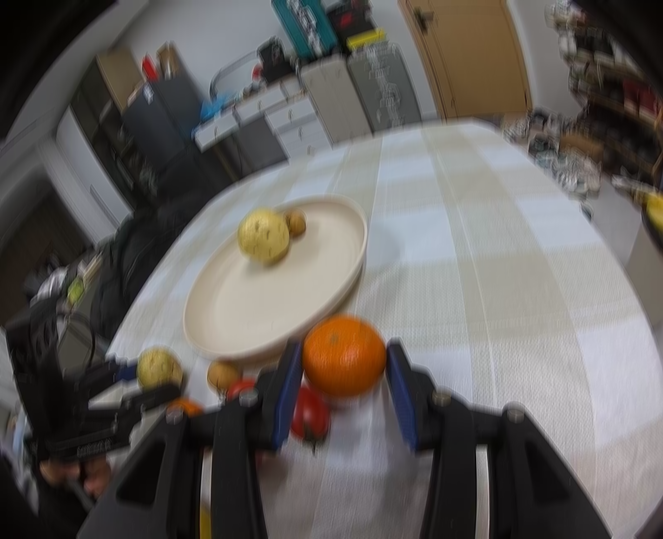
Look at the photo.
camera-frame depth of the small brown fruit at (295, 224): 26.2 centimetres
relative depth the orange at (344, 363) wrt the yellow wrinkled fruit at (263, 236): -12.2 centimetres
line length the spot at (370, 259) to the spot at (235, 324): 13.2 centimetres
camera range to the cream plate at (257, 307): 21.8 centimetres
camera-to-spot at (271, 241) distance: 23.0 centimetres
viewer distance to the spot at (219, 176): 232.6 centimetres
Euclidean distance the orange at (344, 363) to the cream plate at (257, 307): 13.9 centimetres
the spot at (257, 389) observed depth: 8.2 centimetres
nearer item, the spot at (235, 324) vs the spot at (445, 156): the spot at (235, 324)
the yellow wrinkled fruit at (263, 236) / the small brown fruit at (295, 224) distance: 4.9 centimetres
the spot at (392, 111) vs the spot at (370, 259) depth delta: 128.6 centimetres
